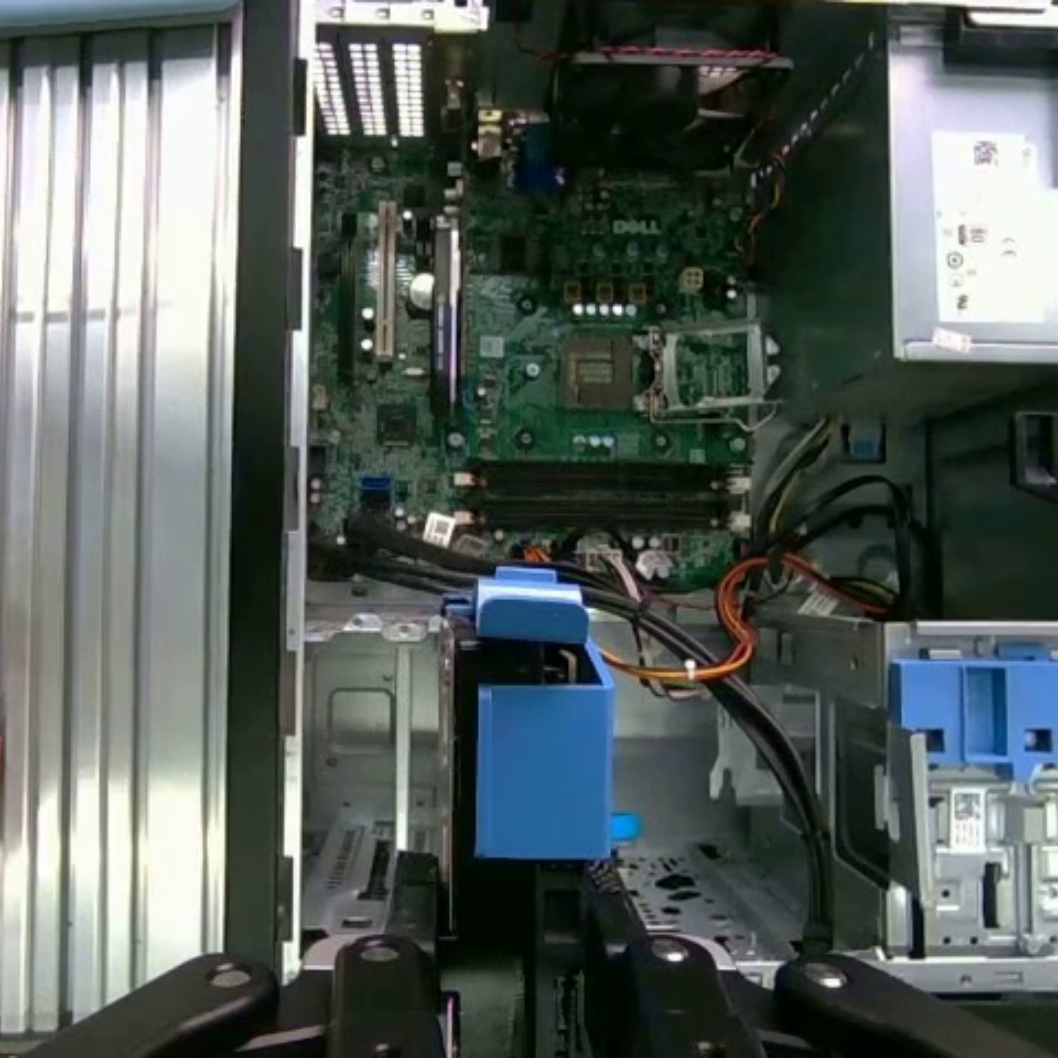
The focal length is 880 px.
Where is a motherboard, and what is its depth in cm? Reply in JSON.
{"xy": [536, 364], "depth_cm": 48.2}
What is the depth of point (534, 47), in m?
0.369
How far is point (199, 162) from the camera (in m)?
0.501
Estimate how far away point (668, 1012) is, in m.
0.094
